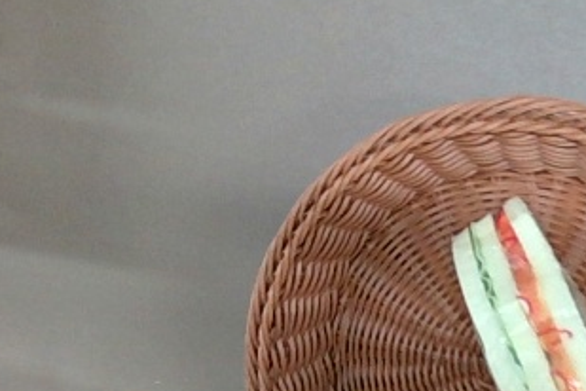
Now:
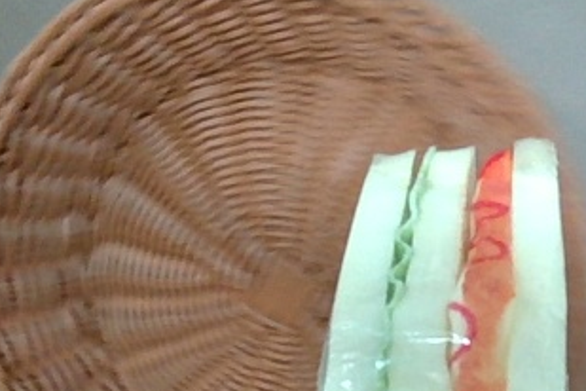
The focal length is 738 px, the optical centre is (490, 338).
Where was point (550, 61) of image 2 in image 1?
out of view
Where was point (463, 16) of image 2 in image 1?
out of view
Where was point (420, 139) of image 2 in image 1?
out of view
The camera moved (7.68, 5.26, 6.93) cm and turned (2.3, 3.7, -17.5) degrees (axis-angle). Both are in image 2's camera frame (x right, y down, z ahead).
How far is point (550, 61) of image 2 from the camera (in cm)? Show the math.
In image 1: out of view, so can't triangulate
Depth ≈ 34.1 cm
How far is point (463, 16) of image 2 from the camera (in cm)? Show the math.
In image 1: out of view, so can't triangulate
Depth ≈ 34.0 cm
